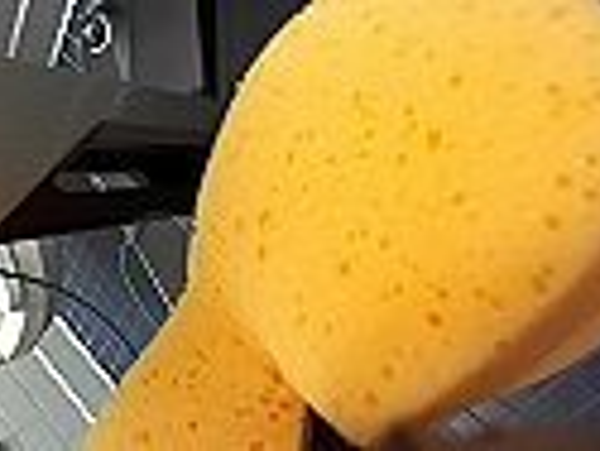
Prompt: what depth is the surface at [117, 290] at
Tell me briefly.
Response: The surface at [117, 290] is at a depth of 101.0 centimetres.

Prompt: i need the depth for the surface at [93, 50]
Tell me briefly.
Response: The surface at [93, 50] lies at roughly 58.6 centimetres from the camera.

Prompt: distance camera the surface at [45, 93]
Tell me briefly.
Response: Along the camera's viewing axis, the surface at [45, 93] is 16.7 centimetres out.

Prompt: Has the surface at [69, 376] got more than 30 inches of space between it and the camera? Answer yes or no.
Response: yes

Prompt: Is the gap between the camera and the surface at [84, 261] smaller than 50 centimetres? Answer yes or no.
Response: no

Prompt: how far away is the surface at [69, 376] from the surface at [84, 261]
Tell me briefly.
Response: The surface at [84, 261] and the surface at [69, 376] are 36.0 centimetres apart.

